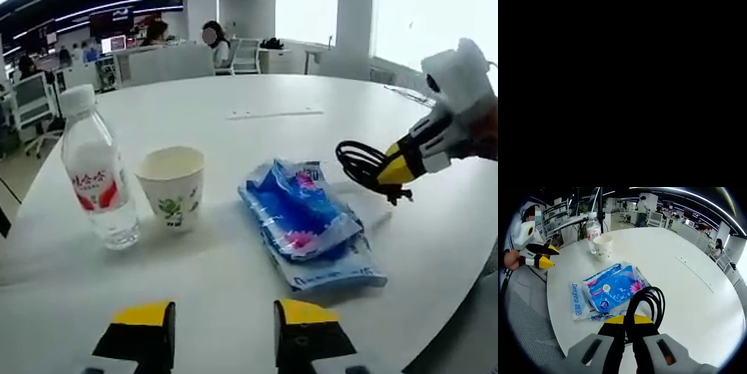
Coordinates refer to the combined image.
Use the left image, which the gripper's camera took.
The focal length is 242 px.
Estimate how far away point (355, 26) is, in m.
2.138
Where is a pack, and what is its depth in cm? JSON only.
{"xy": [311, 223], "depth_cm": 24.4}
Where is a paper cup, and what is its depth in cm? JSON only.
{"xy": [173, 188], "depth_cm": 22.9}
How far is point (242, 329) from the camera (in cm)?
18.5
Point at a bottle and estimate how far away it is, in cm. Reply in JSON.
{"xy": [99, 172], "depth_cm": 19.2}
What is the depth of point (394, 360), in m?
0.139
